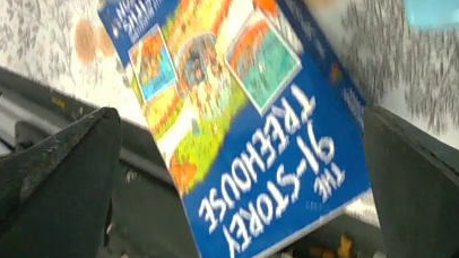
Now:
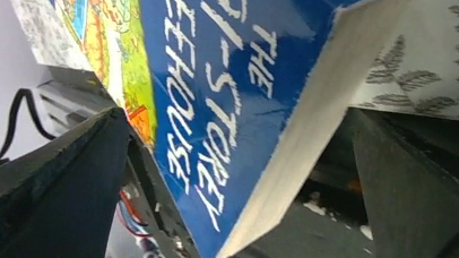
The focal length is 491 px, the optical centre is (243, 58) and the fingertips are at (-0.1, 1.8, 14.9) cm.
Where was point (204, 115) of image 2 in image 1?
[259, 190]
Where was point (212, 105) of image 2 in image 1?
[271, 187]
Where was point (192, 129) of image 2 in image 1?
[242, 194]
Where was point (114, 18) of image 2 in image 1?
[200, 107]
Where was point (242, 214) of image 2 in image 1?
[257, 255]
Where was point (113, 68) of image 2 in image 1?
[174, 132]
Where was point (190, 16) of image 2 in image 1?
[283, 140]
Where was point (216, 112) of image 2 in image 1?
[272, 192]
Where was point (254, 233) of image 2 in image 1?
out of view
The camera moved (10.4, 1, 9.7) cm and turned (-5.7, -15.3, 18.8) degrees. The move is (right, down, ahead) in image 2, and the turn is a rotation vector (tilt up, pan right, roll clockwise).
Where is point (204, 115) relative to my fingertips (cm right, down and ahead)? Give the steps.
In image 1: (259, 190)
Lens distortion: small
With the camera's turn undone = (259, 190) rotated by (5.7, 15.3, -18.8) degrees = (427, 111)
Shift in x = 427 - 204 = 223 px
Pixels from centre = 427 - 243 = 184 px
Depth = (focal length × move right - pixels from centre × move ahead) / shift = (491 × 10.4 - 184 × 9.7) / 223 = (5106.4 - 1784.8) / 223 = 3321.6 / 223 = 14.9 cm
Right of the camera = (x - centre x) × depth / focal length = (204 - 243) × 14.9 / 491 = -1.2 cm
Down from the camera = (y - centre y) × depth / focal length = (115 - 58) × 14.9 / 491 = 1.7 cm
From the fingertips = (right, down, depth) - fingertips = (-1.2, 1.7, 14.9) - (-0.1, 1.8, 14.9) = (-1.1, -0.1, 0.0) cm
If I closed now, would that point be between the fingertips? yes
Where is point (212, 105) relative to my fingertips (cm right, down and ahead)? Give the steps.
In image 1: (271, 187)
Lens distortion: small
With the camera's turn undone = (271, 187) rotated by (5.7, 15.3, -18.8) degrees = (439, 104)
Shift in x = 439 - 212 = 227 px
Pixels from centre = 439 - 243 = 196 px
Depth = (focal length × move right - pixels from centre × move ahead) / shift = (491 × 10.4 - 196 × 9.7) / 227 = (5106.4 - 1901.2) / 227 = 3205.2 / 227 = 14.1 cm
Right of the camera = (x - centre x) × depth / focal length = (212 - 243) × 14.1 / 491 = -0.9 cm
Down from the camera = (y - centre y) × depth / focal length = (105 - 58) × 14.1 / 491 = 1.3 cm
From the fingertips = (right, down, depth) - fingertips = (-0.9, 1.3, 14.1) - (-0.1, 1.8, 14.9) = (-0.8, -0.5, -0.8) cm
If I closed now, would that point be between the fingertips? yes
